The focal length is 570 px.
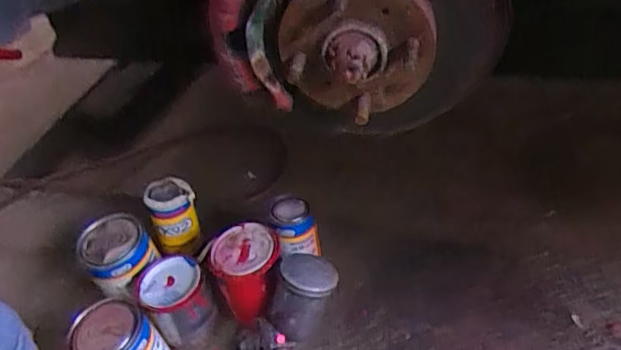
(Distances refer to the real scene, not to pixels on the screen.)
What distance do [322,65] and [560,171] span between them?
0.95 m

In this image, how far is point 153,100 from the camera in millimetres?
1415

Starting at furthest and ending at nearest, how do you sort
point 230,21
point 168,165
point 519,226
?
point 168,165 → point 519,226 → point 230,21

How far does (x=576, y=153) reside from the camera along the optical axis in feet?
4.17

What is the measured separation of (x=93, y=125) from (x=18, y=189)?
360 mm

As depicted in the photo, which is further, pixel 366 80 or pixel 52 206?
pixel 52 206

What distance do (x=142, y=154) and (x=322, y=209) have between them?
0.55 metres

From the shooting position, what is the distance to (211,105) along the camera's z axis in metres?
1.32

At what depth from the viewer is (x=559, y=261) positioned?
3.091ft

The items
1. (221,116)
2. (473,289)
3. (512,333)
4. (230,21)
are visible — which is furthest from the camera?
(221,116)

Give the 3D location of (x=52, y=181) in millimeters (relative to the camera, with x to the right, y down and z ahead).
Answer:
(-582, 15, 1280)

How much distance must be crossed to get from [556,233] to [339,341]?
59.4 cm

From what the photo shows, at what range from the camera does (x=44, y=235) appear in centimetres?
126.8

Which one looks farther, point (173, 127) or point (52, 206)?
point (173, 127)

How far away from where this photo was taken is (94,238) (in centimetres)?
91.1

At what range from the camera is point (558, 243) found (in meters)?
1.18

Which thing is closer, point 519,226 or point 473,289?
point 473,289

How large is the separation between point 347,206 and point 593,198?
0.55 metres

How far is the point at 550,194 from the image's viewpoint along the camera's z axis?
1.26m

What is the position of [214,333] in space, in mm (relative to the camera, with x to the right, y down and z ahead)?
(-150, 250, 895)

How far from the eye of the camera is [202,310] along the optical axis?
2.774 ft

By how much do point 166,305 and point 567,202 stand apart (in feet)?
2.91

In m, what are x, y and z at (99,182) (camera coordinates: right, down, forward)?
(-0.482, 0.016, 1.297)
